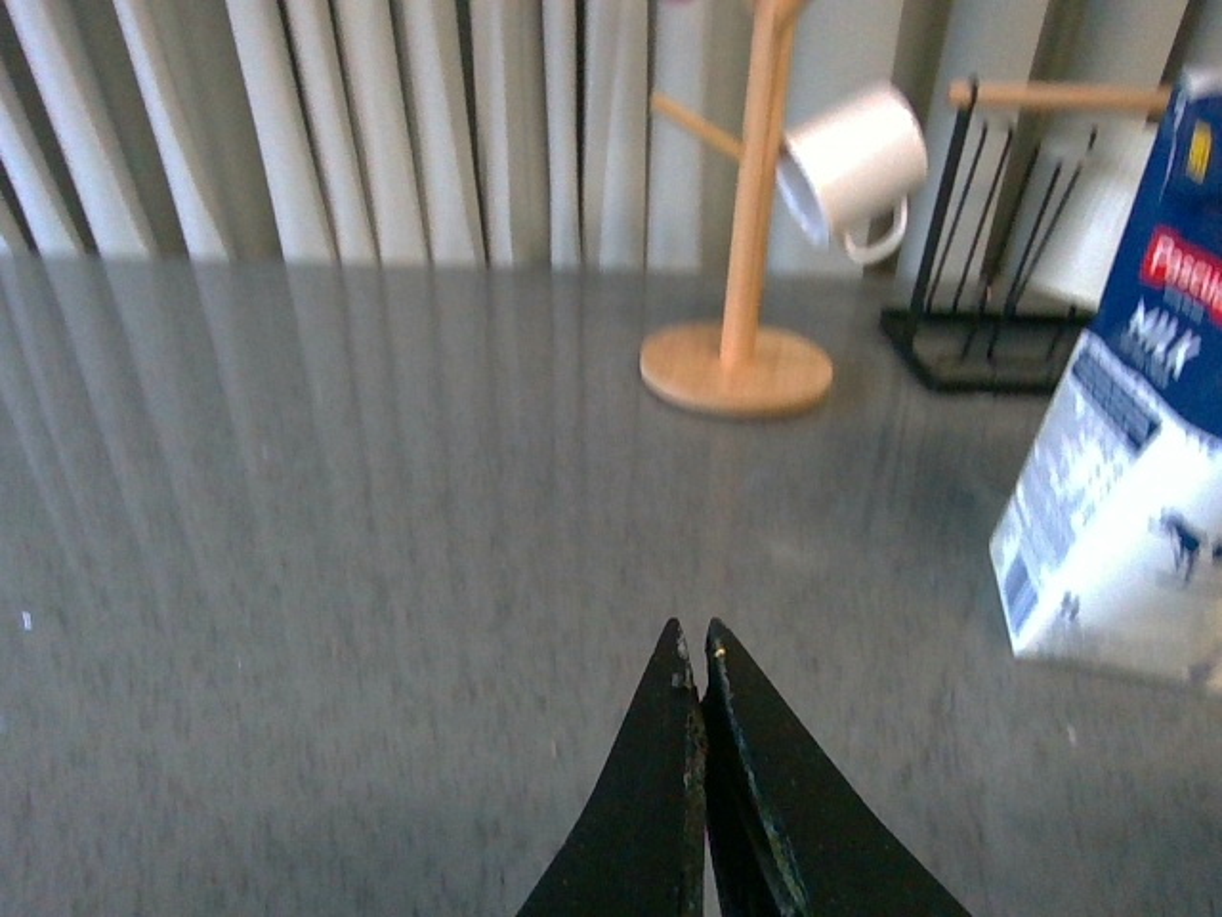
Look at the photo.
Q: The small plain white cup at column 856, row 161 width in mm? Answer in JSON.
A: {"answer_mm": 87}
Q: Depth-wise, which is further back, the milk at column 1125, row 476 or the small plain white cup at column 856, row 161? Answer in JSON.
A: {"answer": "small plain white cup"}
